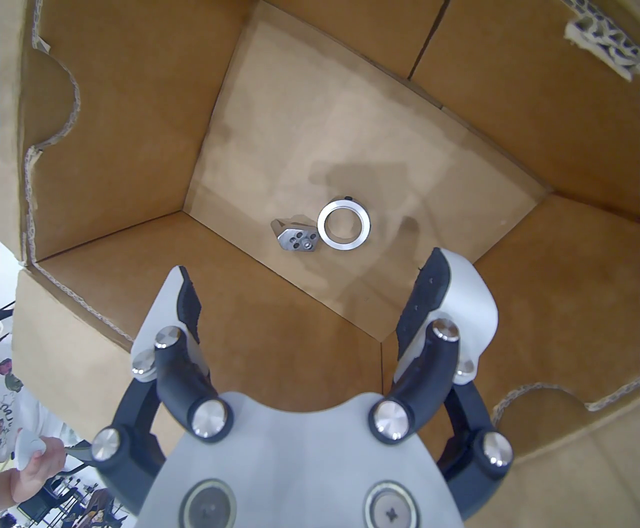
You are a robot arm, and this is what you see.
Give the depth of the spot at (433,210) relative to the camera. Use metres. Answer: Its depth is about 0.214m.
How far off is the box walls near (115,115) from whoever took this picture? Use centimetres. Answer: Approximately 15.0cm.
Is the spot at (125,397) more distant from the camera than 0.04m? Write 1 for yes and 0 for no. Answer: 1
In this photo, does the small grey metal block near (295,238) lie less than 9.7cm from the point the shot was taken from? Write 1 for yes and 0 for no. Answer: 0
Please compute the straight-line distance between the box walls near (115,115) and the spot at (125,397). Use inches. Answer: Around 6.8in, point to point.
